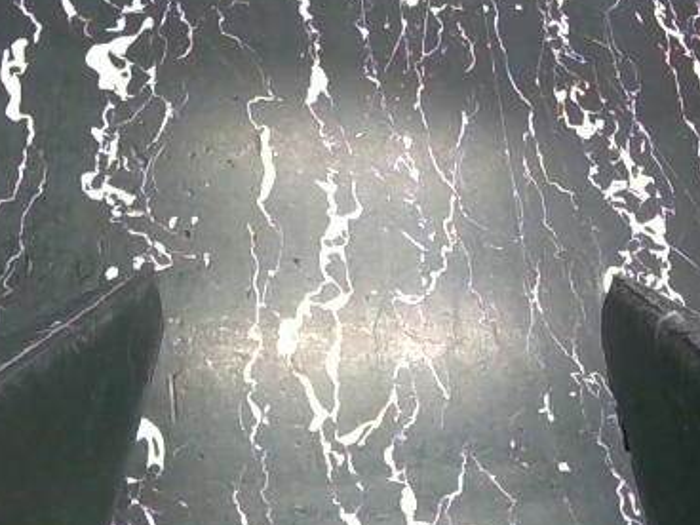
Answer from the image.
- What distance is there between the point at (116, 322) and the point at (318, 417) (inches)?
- 11.9 inches
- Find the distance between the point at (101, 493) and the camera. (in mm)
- It's 122 millimetres away.
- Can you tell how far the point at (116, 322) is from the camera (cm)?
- The point at (116, 322) sits about 12.6 centimetres away.
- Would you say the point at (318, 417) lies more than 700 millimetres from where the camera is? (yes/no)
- No.
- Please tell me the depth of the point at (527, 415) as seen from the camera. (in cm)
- Maybe 44.5 centimetres.
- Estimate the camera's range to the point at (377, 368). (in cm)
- The point at (377, 368) sits about 43.2 centimetres away.
